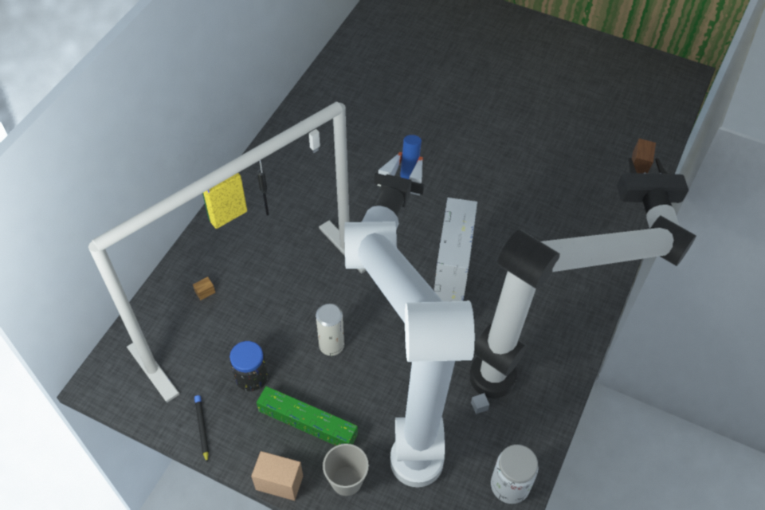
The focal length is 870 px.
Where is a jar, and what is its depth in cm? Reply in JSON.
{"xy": [249, 366], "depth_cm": 171.9}
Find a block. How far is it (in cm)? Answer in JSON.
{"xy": [204, 288], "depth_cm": 190.2}
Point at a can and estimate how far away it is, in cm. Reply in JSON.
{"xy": [330, 329], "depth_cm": 174.8}
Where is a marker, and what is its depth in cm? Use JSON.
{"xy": [202, 426], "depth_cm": 174.0}
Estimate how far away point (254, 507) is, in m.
2.420
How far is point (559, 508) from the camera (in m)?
2.428
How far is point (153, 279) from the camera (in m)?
1.949
